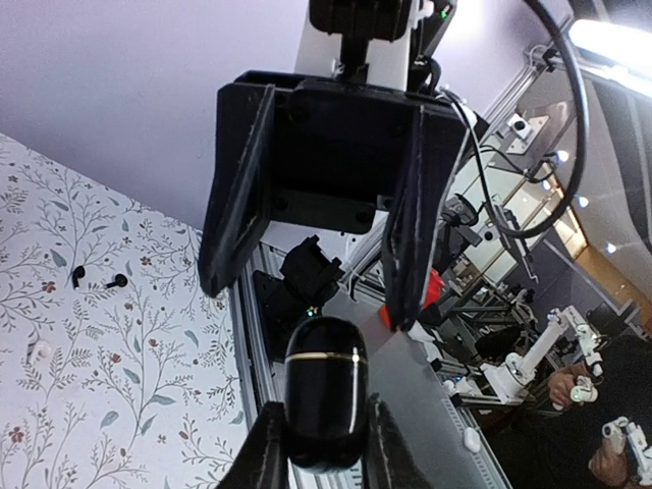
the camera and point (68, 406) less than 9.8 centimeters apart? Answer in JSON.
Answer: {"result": false}
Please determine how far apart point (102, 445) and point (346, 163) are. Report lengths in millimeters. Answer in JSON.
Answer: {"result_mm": 310}
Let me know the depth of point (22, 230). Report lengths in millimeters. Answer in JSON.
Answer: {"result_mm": 326}
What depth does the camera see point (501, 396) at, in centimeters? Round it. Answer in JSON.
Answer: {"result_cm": 85}
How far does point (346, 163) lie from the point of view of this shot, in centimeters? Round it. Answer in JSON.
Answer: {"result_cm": 15}
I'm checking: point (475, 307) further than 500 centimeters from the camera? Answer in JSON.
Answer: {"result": false}
